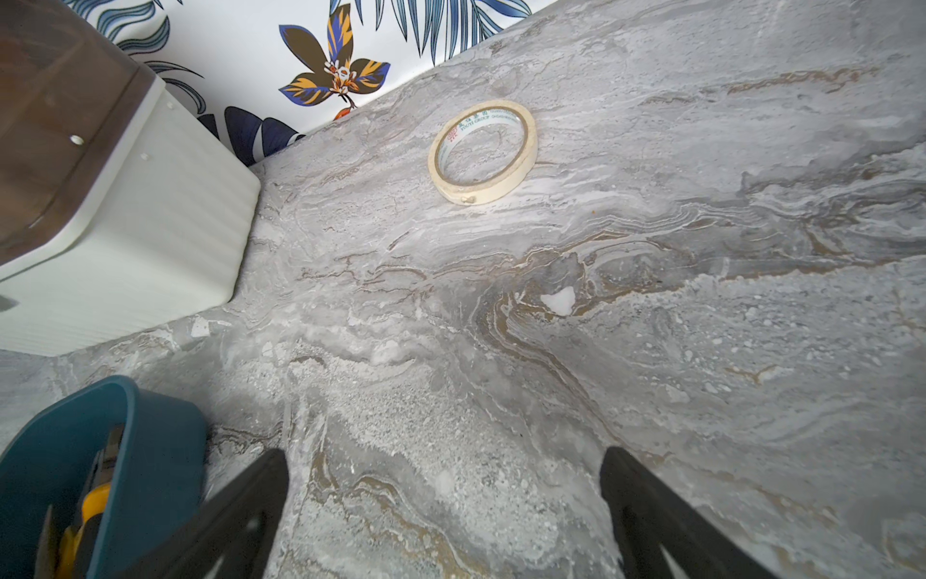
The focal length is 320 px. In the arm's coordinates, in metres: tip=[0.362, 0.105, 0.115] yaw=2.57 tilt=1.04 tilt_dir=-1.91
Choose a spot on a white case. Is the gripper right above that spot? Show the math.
White case: at (136, 226)
Where the gripper would land: (517, 477)
Gap right in the picture ≈ -0.273 m
Gap up in the picture ≈ 0.162 m
Picture right, in the arm's axes = (cos(yaw), sin(yaw)) = (cos(2.57), sin(2.57)) = (-0.841, 0.541)
Picture up, in the arm's axes = (-sin(yaw), cos(yaw)) = (-0.541, -0.841)
Move = gap right · picture right + gap up · picture up = -0.273 · (-0.841, 0.541) + 0.162 · (-0.541, -0.841) = (0.142, -0.284) m
New position = tip + move = (0.362, 0.105) + (0.142, -0.284) = (0.504, -0.179) m
Distance to move = √(0.142² + (-0.284)²) = 0.318 m
Lined up (within 0.02 m)? 0.318 ≥ 0.02, so no
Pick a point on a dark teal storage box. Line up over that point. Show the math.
Dark teal storage box: at (156, 445)
Where the gripper would land: (517, 477)
Gap right in the picture ≈ -0.242 m
Gap up in the picture ≈ 0.016 m
Picture right, in the arm's axes = (cos(yaw), sin(yaw)) = (cos(2.57), sin(2.57)) = (-0.841, 0.541)
Picture up, in the arm's axes = (-sin(yaw), cos(yaw)) = (-0.541, -0.841)
Move = gap right · picture right + gap up · picture up = -0.242 · (-0.841, 0.541) + 0.016 · (-0.541, -0.841) = (0.195, -0.144) m
New position = tip + move = (0.362, 0.105) + (0.195, -0.144) = (0.557, -0.039) m
Distance to move = √(0.195² + (-0.144)²) = 0.242 m
Already lined up (within 0.02 m)? 0.242 ≥ 0.02, so no
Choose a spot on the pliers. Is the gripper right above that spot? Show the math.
Pliers: at (93, 505)
Where the gripper would land: (517, 477)
Gap right in the picture ≈ -0.309 m
Gap up in the picture ≈ -0.019 m
Picture right, in the arm's axes = (cos(yaw), sin(yaw)) = (cos(2.57), sin(2.57)) = (-0.841, 0.541)
Picture up, in the arm's axes = (-sin(yaw), cos(yaw)) = (-0.541, -0.841)
Move = gap right · picture right + gap up · picture up = -0.309 · (-0.841, 0.541) + (-0.019) · (-0.541, -0.841) = (0.270, -0.151) m
New position = tip + move = (0.362, 0.105) + (0.270, -0.151) = (0.632, -0.046) m
Distance to move = √(0.270² + (-0.151)²) = 0.309 m
Lined up (within 0.02 m)? 0.309 ≥ 0.02, so no
